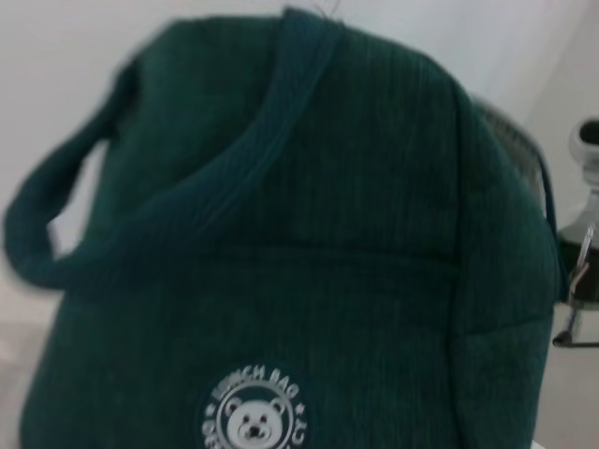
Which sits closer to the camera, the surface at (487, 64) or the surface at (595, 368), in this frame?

The surface at (487, 64), it seems.

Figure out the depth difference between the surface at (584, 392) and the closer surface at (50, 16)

Around 865 mm deeper.

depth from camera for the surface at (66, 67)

It's 445 mm away.

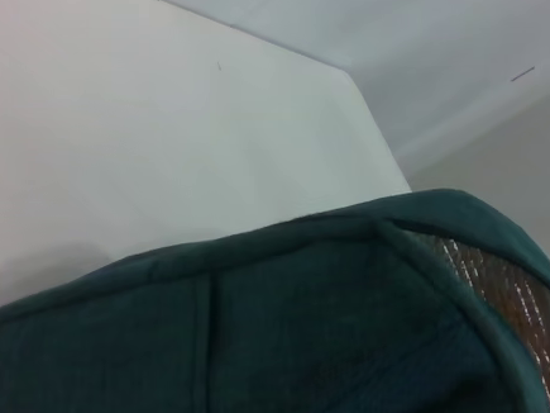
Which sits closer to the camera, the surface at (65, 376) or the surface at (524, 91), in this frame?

The surface at (65, 376), it seems.

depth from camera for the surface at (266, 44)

It's 709 mm away.

